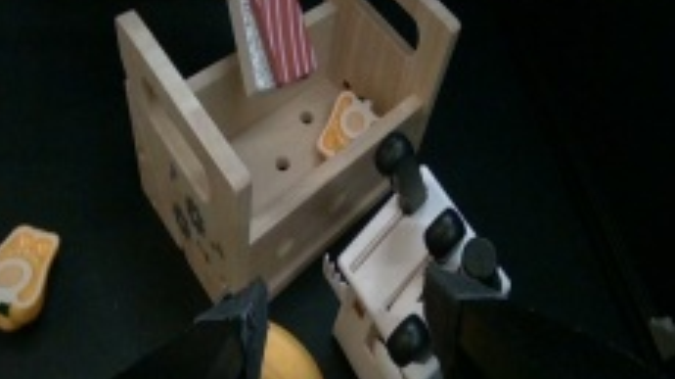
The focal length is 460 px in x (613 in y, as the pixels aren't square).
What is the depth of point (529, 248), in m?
0.434
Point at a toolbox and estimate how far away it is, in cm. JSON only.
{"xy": [242, 180], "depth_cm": 25.7}
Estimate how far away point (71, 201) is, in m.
0.377
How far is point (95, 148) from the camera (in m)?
0.406
